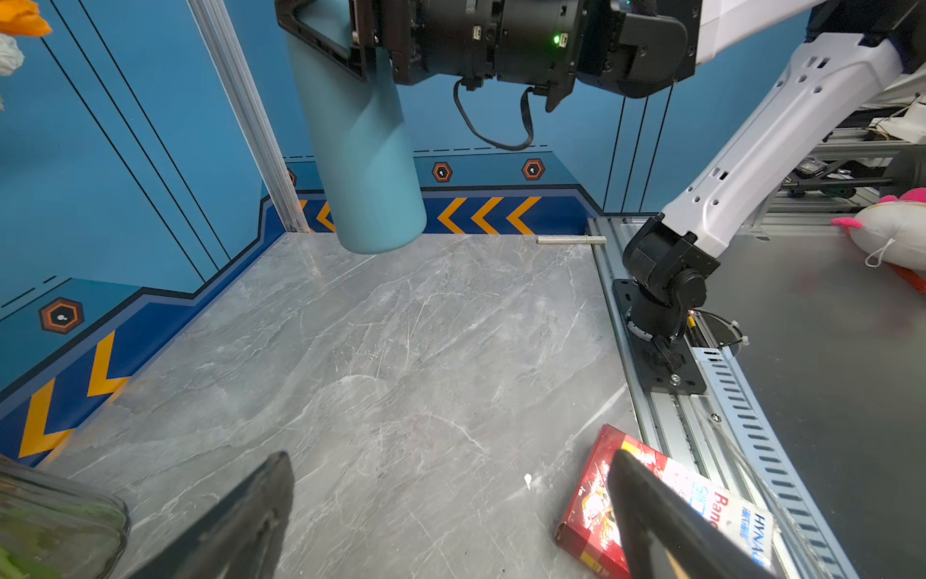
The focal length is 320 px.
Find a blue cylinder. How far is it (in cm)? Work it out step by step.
Pixel: (361, 145)
Edges: (313, 148), (404, 125)
Size in pixels = √((404 − 313)² + (148 − 125)²) = 94 px
Actual size ≈ 8.1 cm
Distance from the camera = focal length × actual size / size in pixels = 320 × 8.1 / 94 = 27.6 cm
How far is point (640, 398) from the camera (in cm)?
39.0
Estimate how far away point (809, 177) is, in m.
0.68
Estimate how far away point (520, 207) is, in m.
0.73
